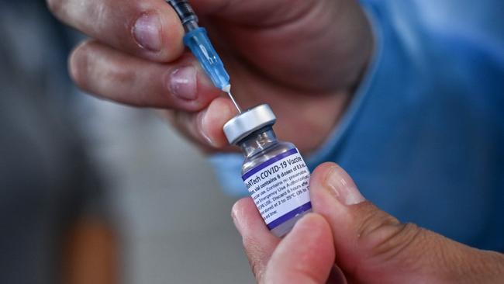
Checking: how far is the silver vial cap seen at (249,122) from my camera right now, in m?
0.228

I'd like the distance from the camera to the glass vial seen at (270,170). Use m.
0.222

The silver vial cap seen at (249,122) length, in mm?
13

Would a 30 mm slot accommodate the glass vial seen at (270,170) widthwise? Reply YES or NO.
YES.

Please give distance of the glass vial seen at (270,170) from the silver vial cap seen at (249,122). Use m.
0.014

